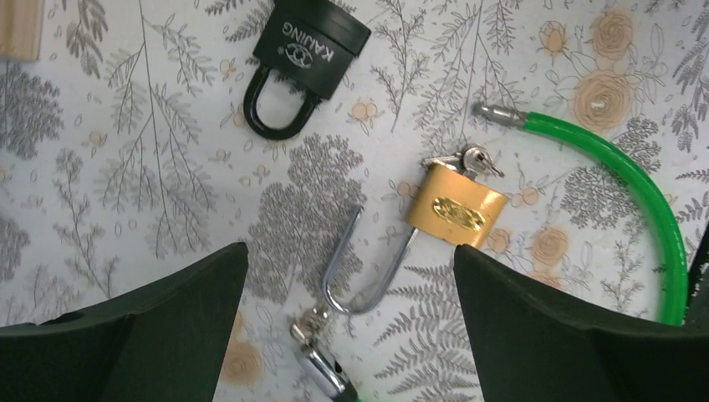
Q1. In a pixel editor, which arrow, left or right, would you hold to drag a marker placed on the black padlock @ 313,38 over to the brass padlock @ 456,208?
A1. Right.

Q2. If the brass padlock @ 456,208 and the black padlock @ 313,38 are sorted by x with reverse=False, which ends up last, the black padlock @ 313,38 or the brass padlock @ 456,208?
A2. The brass padlock.

